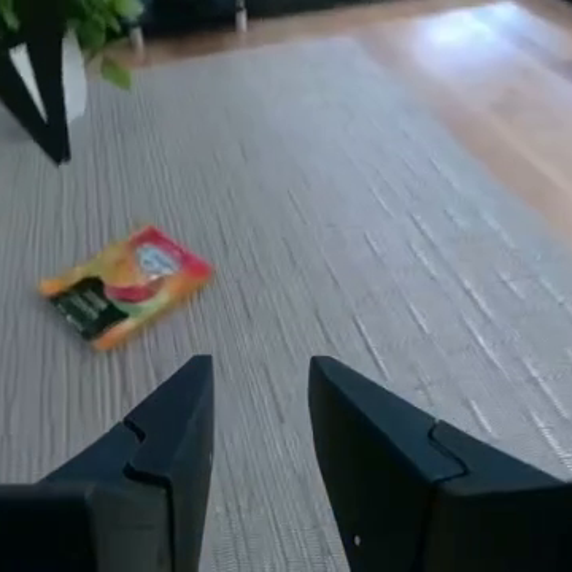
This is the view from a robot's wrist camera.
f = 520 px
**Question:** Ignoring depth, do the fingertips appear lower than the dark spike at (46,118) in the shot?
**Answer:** Yes

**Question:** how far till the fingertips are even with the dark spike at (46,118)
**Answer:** 14.9 centimetres

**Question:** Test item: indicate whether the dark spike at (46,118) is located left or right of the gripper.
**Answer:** Left

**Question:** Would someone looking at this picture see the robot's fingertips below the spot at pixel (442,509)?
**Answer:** No

